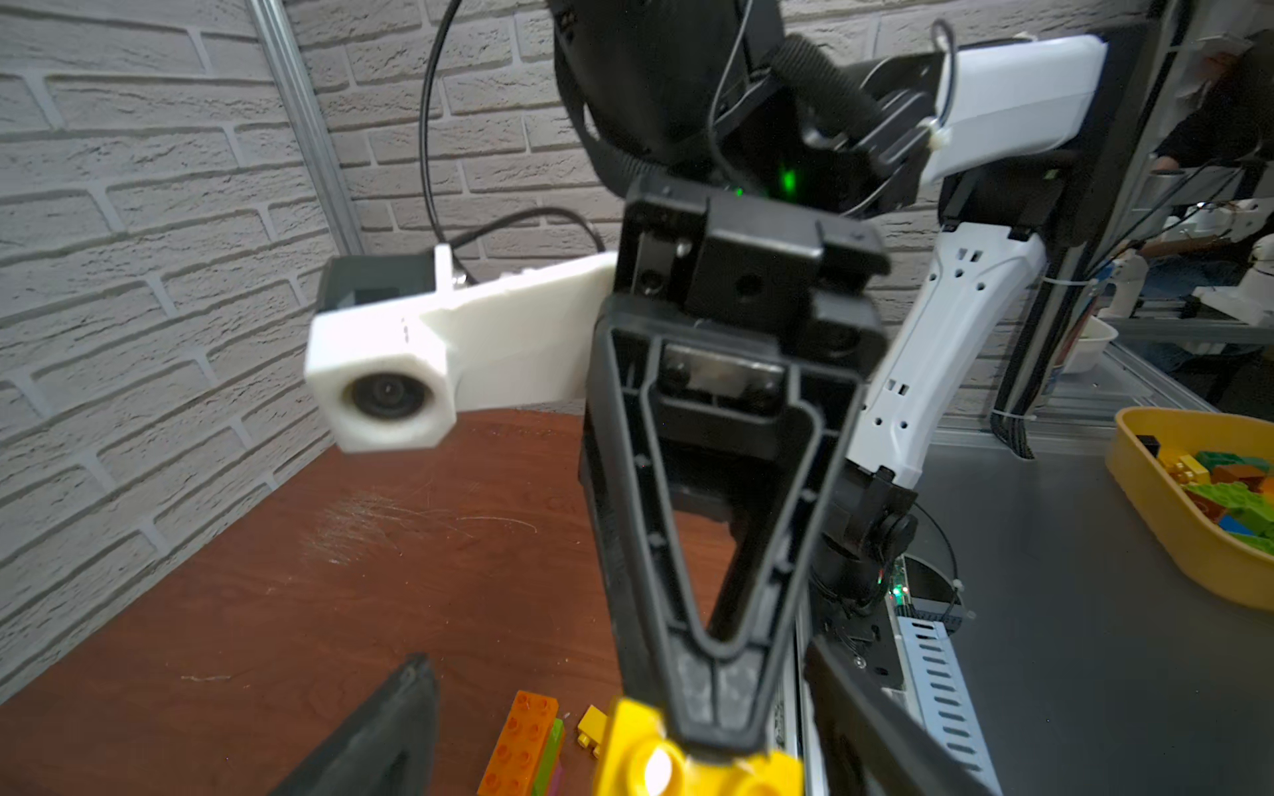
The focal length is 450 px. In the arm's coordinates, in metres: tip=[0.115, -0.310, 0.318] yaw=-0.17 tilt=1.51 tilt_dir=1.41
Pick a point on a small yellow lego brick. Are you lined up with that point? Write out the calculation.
Small yellow lego brick: pixel (643, 767)
Spot straight below the gripper: (627, 663)
Gap right in the image ~ 0.004 m
Gap up in the image ~ -0.023 m
Image right, in the arm's axes = (cos(yaw), sin(yaw)) = (cos(-0.17), sin(-0.17)) = (0.986, -0.169)
Image up, in the arm's axes = (-sin(yaw), cos(yaw)) = (0.169, 0.986)
Move = gap right * image right + gap up * image up = 0.004 * (0.986, -0.169) + (-0.023) * (0.169, 0.986) = (0.000, -0.023) m
Target = tip + move = (0.115, -0.310) + (0.000, -0.023) = (0.115, -0.333) m
Distance to move = sqrt(0.000**2 + (-0.023)**2) = 0.023 m
Lined up (within 0.02 m)? 0.023 >= 0.02, so no
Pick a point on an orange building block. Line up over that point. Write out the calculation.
Orange building block: pixel (519, 747)
Spot straight below the gripper: (627, 663)
Gap right in the image ~ -0.096 m
Gap up in the image ~ 0.096 m, ignoring height (the point only appears below the landing spot because of the viewpoint)
Image right, in the arm's axes = (cos(yaw), sin(yaw)) = (cos(-0.17), sin(-0.17)) = (0.986, -0.169)
Image up, in the arm's axes = (-sin(yaw), cos(yaw)) = (0.169, 0.986)
Move = gap right * image right + gap up * image up = -0.096 * (0.986, -0.169) + 0.096 * (0.169, 0.986) = (-0.078, 0.111) m
Target = tip + move = (0.115, -0.310) + (-0.078, 0.111) = (0.037, -0.199) m
Distance to move = sqrt((-0.078)**2 + 0.111**2) = 0.136 m
Lined up before moving (within 0.02 m)? 0.136 >= 0.02, so no
